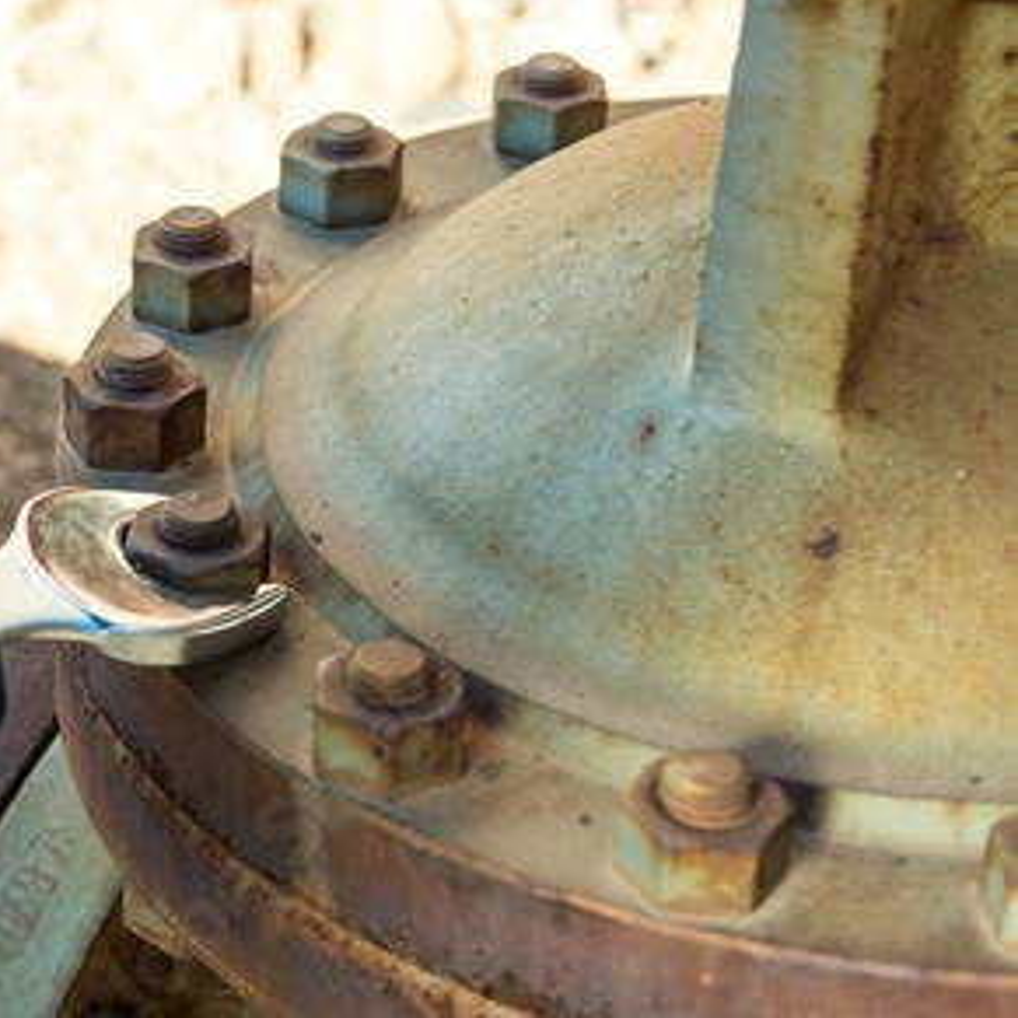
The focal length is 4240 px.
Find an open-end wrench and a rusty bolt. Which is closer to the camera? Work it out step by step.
Open-end wrench: pixel (85, 592), depth ~ 113.4 cm
Rusty bolt: pixel (704, 834), depth ~ 100.5 cm
Compare the depths: 100.5 < 113.4
Closer to the camera: rusty bolt
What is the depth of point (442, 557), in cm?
109.2
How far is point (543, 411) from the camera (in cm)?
109.2
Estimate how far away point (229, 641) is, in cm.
109.8
